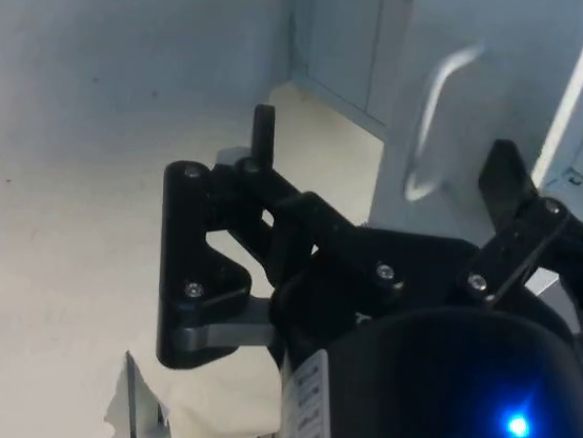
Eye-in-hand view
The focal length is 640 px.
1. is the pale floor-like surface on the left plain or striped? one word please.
plain
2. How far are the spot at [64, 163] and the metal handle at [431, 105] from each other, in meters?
Roughly 0.341 m.
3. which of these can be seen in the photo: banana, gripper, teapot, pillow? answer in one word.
gripper
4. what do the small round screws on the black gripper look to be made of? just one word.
metal
